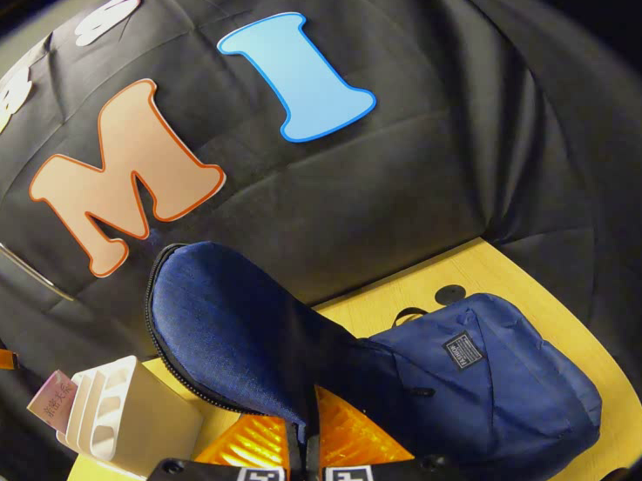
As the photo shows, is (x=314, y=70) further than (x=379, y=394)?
Yes

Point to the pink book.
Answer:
[53,398]

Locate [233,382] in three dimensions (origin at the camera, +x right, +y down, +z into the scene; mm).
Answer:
(-34, 63, 93)

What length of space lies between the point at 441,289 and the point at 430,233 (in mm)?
114

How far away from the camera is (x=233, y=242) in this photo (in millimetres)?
432

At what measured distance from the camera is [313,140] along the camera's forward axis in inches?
14.69

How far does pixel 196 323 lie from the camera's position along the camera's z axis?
104 mm

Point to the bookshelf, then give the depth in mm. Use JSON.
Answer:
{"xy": [132, 405], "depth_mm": 246}

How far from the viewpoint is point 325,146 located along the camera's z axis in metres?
0.379

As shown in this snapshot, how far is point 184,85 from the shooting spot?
32.1 cm

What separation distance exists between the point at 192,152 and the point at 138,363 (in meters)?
0.363

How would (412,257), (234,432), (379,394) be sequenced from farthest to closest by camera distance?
(412,257), (379,394), (234,432)

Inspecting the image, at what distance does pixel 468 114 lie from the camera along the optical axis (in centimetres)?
36.6

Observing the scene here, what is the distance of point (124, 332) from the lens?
0.510m

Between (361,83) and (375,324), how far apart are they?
0.409 metres

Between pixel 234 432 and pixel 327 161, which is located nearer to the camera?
pixel 234 432

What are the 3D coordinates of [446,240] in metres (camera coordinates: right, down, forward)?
(0.229, -0.005, 0.476)

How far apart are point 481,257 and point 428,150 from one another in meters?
0.223

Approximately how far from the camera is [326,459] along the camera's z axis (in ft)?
0.217
